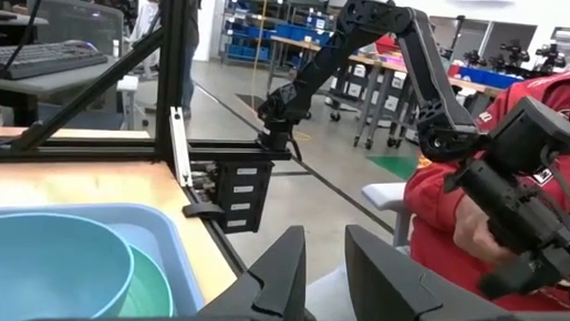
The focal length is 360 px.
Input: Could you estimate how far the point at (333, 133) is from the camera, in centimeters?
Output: 471.2 centimeters, roughly.
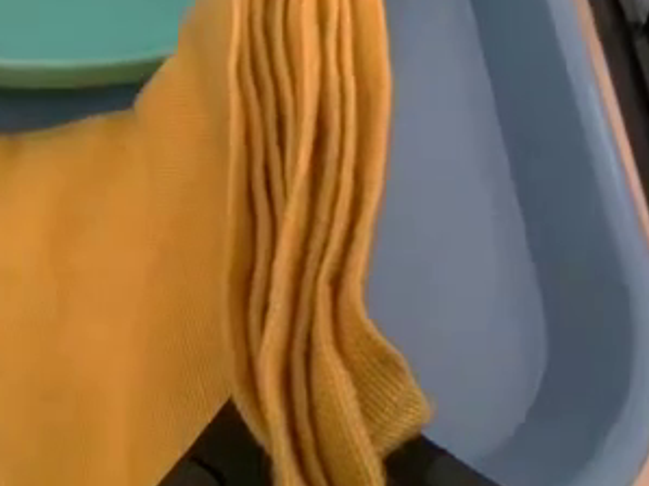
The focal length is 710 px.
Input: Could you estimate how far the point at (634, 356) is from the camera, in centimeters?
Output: 18.4 centimeters, roughly.
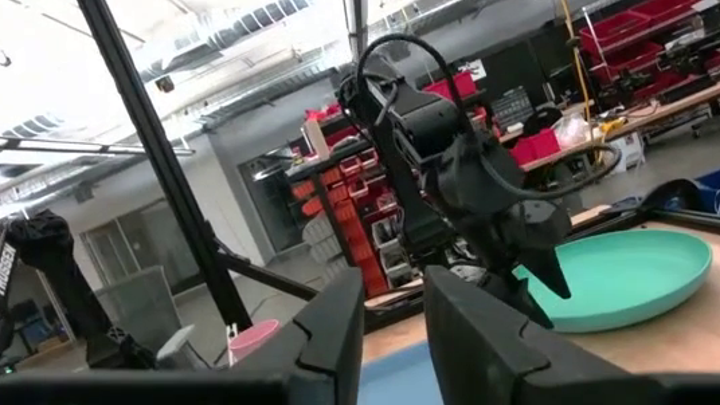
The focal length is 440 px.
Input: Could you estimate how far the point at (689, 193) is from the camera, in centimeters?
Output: 72.2 centimeters, roughly.
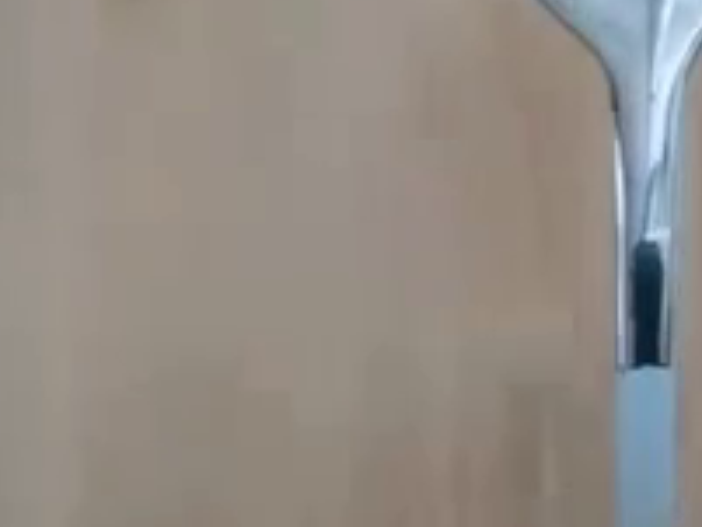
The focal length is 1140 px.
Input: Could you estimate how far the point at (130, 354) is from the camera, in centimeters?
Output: 17.6 centimeters, roughly.
